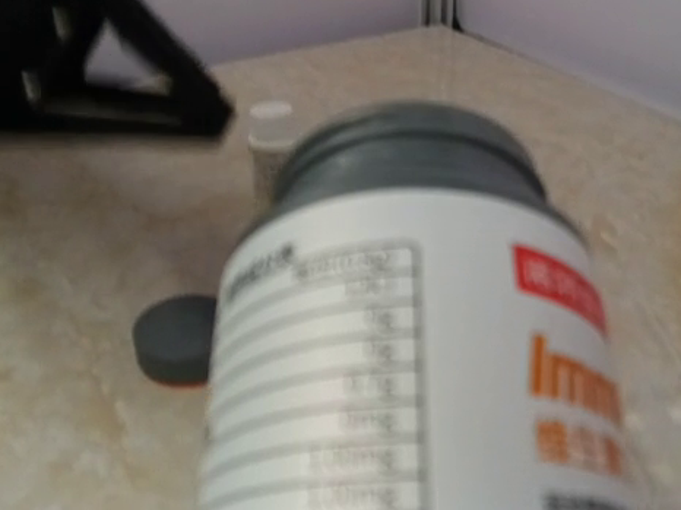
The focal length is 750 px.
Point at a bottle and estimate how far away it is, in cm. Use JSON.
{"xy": [415, 360], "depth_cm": 6.9}
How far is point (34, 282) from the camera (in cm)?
40.3
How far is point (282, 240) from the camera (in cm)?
8.3
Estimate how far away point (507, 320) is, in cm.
7.4
